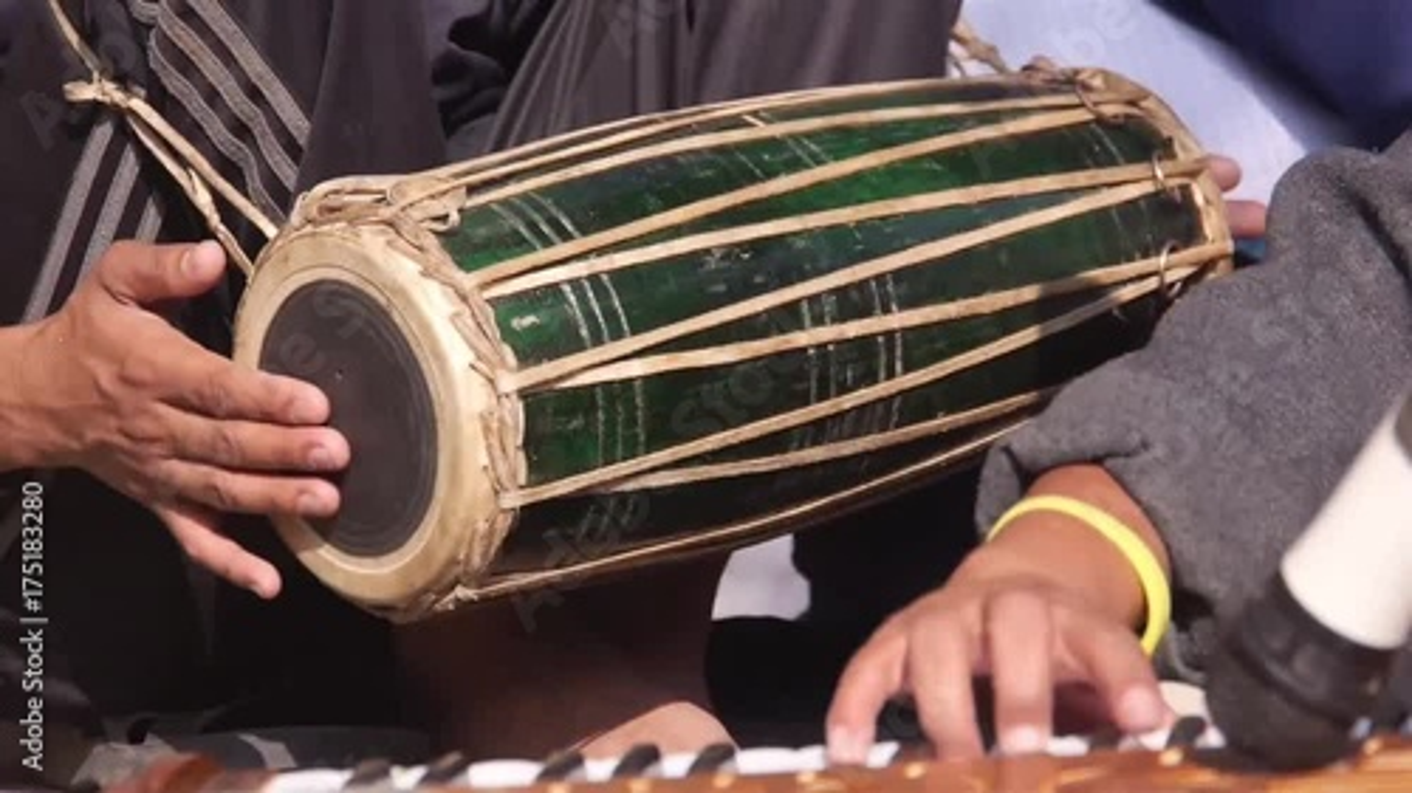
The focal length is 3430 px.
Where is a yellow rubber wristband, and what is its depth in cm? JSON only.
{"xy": [1122, 543], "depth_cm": 152.1}
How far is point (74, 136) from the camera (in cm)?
170.3
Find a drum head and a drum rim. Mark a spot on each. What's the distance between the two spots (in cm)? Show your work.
Drum head: pixel (379, 413), depth ≈ 152.2 cm
Drum rim: pixel (453, 416), depth ≈ 149.1 cm
Offset in the image plane ≈ 3.5 cm
Depth offset = 152.2 − 149.1 = 3.1 cm
Straight-line distance = √(offset in the image plane² + depth offset²) = √(3.5² + 3.1²) = 4.7 cm
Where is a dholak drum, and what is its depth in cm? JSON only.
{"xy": [704, 317], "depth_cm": 156.4}
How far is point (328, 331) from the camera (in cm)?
152.9
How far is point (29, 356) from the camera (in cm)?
166.0
